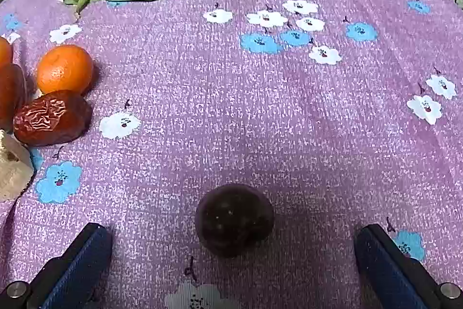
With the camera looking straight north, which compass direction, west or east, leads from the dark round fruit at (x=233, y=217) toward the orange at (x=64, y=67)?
west
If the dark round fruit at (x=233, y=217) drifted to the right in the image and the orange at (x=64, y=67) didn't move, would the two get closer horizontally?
no
